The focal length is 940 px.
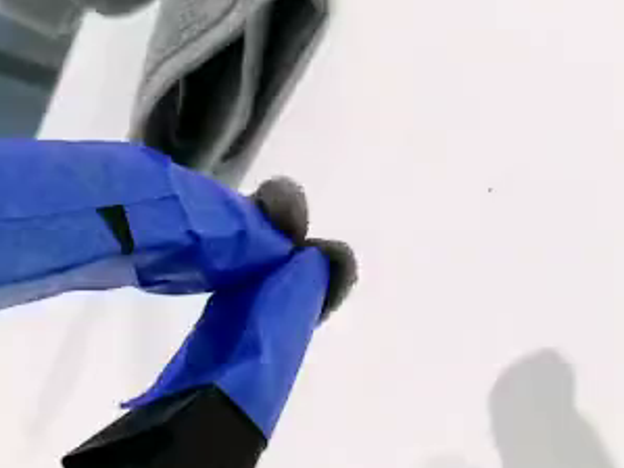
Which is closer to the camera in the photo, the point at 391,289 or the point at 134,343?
the point at 391,289

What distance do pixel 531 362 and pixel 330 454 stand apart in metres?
0.069

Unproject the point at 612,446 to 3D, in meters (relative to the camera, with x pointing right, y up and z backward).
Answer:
(0.043, -0.030, -0.134)

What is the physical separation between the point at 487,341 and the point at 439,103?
57mm

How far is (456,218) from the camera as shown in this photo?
0.183 metres

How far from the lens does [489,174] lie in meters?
0.175

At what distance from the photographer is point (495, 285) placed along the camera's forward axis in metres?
0.167

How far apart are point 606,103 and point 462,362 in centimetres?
5.4

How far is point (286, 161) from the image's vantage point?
27.0 centimetres

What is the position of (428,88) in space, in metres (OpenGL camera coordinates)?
(0.026, 0.032, -0.204)

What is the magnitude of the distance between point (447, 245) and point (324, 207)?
61 millimetres

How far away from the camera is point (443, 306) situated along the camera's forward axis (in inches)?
7.09

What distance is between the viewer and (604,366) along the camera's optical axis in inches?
5.45

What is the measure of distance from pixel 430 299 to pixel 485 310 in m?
0.019

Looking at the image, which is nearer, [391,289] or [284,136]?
[391,289]

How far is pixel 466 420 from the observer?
0.546ft

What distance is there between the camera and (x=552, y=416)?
0.480ft

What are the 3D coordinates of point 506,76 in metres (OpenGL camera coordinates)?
(0.037, 0.030, -0.177)

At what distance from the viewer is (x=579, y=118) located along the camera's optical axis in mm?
155

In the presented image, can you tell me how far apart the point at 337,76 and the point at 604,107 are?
0.369 ft
